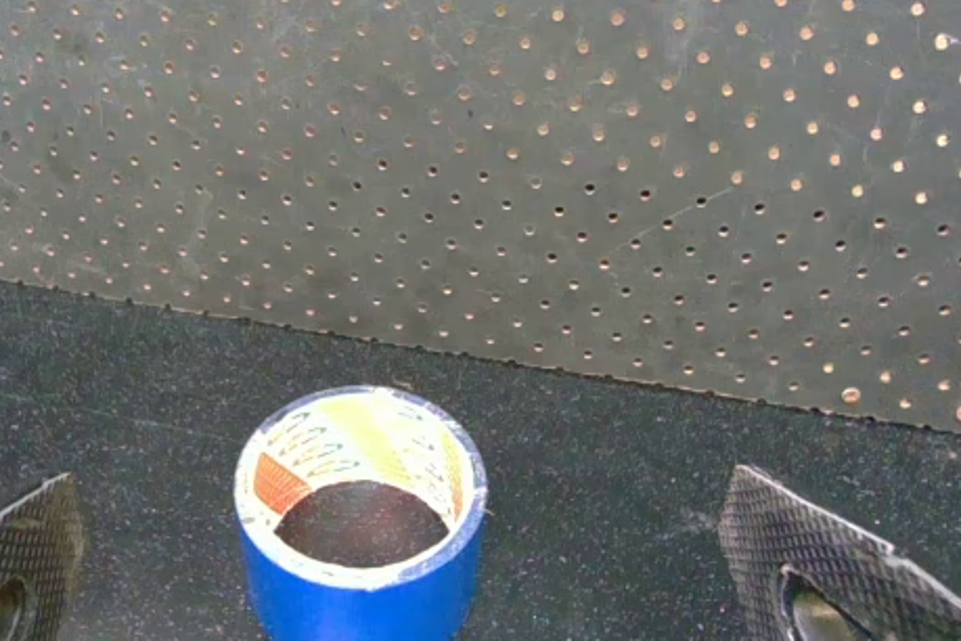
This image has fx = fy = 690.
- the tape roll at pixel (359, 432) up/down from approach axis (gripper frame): down 12.3 centimeters
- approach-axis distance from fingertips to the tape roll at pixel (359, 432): 14.8 centimeters
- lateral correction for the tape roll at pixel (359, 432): left
